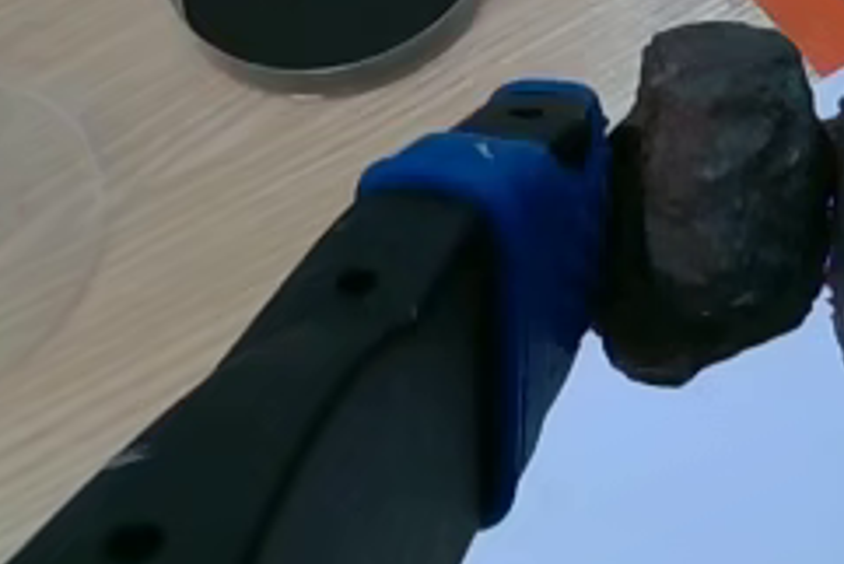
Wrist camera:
The breadth of the dark brown mineral seen at (x=719, y=187) is about 2 cm.
